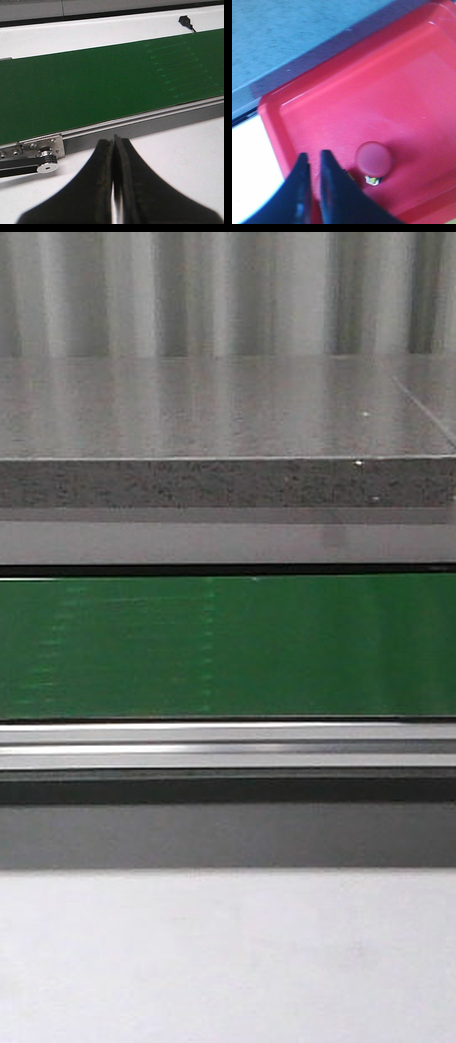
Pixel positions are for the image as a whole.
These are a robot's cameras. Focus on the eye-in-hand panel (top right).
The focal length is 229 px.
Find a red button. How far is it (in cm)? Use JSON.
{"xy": [375, 158], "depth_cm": 24.1}
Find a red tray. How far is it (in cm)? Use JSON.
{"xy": [426, 75], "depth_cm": 33.1}
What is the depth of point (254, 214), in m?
0.07
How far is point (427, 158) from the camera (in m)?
0.29
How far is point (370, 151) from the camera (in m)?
0.24
